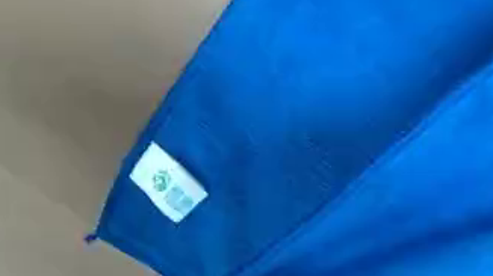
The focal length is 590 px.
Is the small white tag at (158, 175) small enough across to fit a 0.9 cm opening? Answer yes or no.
no
